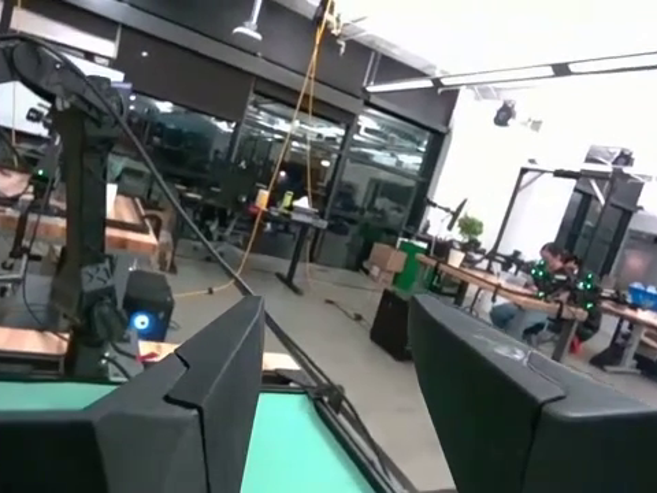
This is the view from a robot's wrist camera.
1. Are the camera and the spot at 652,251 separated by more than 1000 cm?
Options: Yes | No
No
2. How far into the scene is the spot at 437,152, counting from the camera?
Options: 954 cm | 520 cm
520 cm
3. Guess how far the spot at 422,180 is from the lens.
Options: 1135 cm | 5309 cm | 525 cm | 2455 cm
525 cm
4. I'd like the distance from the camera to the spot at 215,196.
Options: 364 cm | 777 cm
364 cm
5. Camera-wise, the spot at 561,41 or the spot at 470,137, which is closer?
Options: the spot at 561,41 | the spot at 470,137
the spot at 561,41
